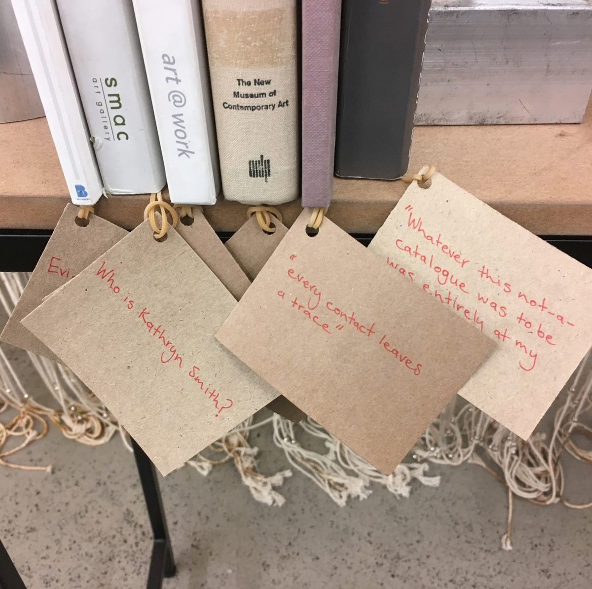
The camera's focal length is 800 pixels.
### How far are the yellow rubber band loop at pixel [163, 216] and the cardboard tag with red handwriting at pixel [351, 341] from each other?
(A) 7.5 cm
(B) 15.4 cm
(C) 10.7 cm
C

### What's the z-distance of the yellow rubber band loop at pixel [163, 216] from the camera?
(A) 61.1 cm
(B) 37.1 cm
B

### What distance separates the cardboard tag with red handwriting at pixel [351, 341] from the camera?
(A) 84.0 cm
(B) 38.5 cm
B

